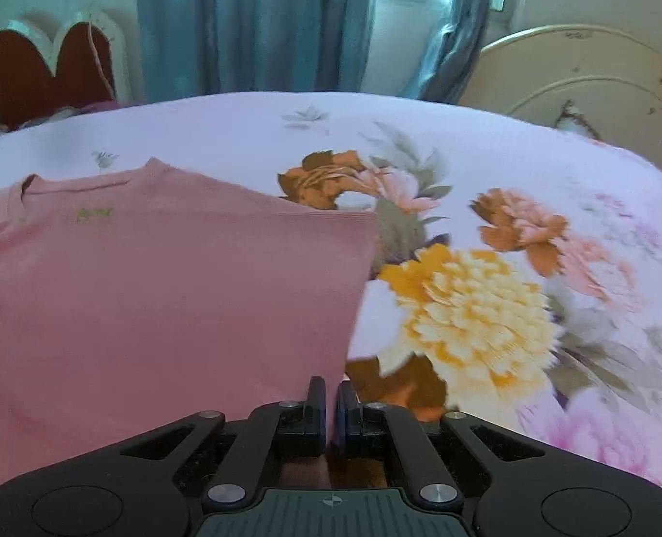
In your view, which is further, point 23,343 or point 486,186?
point 486,186

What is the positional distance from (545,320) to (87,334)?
0.274 metres

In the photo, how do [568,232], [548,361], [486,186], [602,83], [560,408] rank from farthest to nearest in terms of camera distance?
[602,83], [486,186], [568,232], [548,361], [560,408]

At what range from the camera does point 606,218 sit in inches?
11.52

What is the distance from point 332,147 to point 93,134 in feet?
1.068

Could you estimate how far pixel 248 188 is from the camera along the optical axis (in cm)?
27.5

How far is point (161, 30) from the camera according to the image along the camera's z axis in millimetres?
961

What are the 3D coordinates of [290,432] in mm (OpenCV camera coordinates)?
(-11, 43, 87)

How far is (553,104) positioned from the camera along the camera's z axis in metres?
1.047

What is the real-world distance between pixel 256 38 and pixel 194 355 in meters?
1.199

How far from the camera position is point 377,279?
217 millimetres

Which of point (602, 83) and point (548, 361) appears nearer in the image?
point (548, 361)

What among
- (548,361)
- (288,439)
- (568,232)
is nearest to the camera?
(288,439)

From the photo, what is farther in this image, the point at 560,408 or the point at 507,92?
the point at 507,92

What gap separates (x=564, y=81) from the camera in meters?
0.979

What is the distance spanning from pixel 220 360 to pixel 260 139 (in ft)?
0.814

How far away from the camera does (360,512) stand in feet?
0.163

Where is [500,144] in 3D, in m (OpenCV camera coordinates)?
(0.201, -0.153, 0.381)

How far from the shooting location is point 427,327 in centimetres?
19.2

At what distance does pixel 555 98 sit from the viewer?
1.030 metres

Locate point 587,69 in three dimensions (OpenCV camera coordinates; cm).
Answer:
(93.2, -76.5, 91.9)

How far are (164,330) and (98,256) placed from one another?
0.300ft
